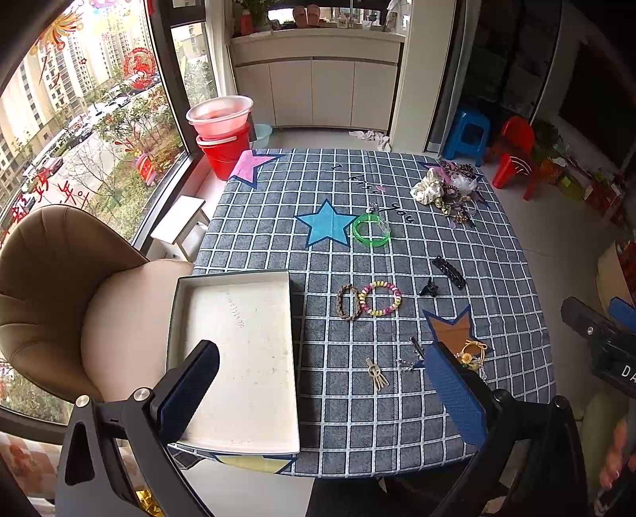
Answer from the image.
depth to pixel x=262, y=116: 63 in
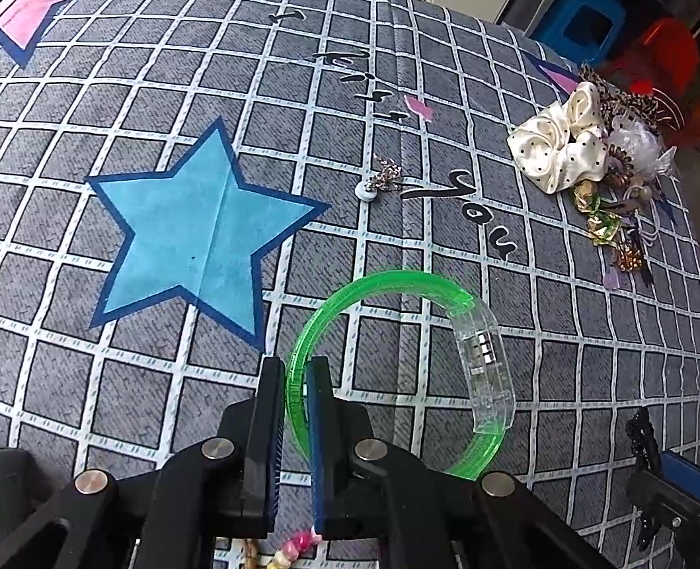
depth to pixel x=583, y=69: 13 in
